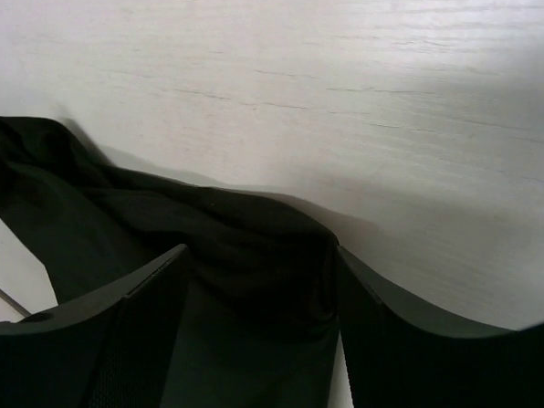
- What is the distance between the camera and the spot at <221, 77> in millimeters? Return JSON.
- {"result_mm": 185}
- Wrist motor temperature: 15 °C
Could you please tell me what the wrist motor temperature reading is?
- It reads 15 °C.
- Check which of the spot at <476, 120> and the point @ <165, 225> is farther from the camera. Return JSON.
- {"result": "point @ <165, 225>"}
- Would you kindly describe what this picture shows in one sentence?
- A gripper's two dark fingers are positioned at a bunched fold of dark fabric lying on a pale surface with a wood-like grain.
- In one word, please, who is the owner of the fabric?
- Unknown
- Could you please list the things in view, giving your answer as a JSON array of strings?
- ["dark cloth", "pale wood-look surface", "two dark gripper fingers"]
- depth from camera for the spot at <496, 46>
Report lengths in millimeters. Return JSON.
- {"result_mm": 117}
